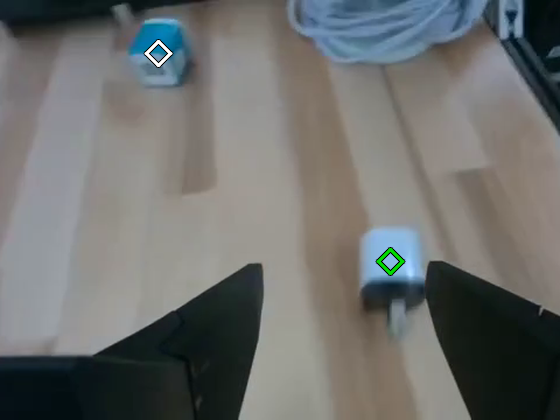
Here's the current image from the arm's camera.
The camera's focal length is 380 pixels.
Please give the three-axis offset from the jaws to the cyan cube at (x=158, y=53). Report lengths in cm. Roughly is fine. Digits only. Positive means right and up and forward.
(-12, 7, 20)
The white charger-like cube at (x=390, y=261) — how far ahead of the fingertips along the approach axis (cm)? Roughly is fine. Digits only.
6
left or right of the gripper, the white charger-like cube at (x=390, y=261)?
right
